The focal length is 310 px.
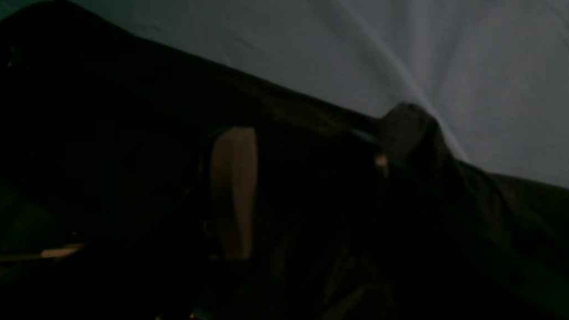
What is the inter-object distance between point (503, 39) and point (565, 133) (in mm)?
95

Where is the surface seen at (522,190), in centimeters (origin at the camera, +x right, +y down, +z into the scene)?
(15.6, 2.0, 19.2)

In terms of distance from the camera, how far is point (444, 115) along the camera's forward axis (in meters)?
0.238

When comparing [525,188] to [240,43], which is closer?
[525,188]

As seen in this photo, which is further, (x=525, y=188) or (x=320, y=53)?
(x=320, y=53)

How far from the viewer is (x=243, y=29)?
32.2 centimetres

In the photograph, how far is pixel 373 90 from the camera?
0.265 metres

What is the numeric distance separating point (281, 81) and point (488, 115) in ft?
0.577

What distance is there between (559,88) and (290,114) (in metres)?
0.213

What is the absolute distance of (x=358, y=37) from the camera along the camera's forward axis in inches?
11.43

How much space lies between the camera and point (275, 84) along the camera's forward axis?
0.282 meters

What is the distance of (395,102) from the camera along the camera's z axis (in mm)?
255

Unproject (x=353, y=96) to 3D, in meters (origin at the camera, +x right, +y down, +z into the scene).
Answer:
(0.061, -0.056, 0.268)

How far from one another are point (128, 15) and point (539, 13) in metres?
0.419

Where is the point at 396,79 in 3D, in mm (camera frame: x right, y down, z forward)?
(98, -70, 263)

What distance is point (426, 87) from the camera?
25.2 cm

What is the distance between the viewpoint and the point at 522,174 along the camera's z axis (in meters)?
0.209

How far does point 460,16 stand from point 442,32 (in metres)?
0.024

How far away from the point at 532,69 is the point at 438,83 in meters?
0.073

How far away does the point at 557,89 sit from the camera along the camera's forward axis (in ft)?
0.748
